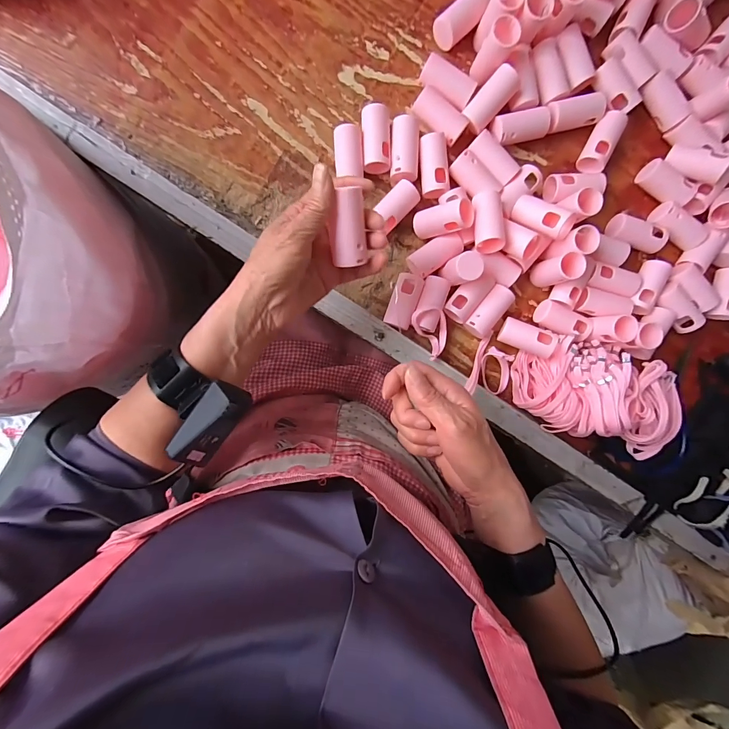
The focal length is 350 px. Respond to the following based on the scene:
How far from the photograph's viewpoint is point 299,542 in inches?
7.56

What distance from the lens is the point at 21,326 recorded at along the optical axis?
0.760 ft

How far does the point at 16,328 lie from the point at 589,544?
97.8 centimetres

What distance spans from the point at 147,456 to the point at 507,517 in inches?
11.38

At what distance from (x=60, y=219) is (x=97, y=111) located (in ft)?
0.70

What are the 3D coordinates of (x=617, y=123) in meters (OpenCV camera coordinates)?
(0.296, -0.282, 0.411)

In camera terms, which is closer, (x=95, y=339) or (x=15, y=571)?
(x=15, y=571)

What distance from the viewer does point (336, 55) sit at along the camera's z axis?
0.40 m

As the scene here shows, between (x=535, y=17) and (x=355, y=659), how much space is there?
56.5cm

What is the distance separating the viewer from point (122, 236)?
1.152ft

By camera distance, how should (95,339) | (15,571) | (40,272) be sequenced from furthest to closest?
(95,339) → (40,272) → (15,571)

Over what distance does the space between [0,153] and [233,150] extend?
0.23m

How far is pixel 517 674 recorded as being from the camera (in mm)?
169

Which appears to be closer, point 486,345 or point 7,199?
point 7,199

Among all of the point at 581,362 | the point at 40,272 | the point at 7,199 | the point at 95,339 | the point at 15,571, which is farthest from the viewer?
the point at 581,362

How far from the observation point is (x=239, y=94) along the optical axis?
0.39 meters

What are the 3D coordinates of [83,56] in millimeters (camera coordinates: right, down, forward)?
(-298, -327, 373)

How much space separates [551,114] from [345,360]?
15.32 inches

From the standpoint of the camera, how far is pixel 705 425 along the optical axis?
459 millimetres

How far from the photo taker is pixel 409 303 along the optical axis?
0.40 m

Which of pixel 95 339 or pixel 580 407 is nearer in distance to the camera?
pixel 95 339

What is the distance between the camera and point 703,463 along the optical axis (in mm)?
464

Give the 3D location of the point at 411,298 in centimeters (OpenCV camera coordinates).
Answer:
(5.4, -7.6, 40.4)
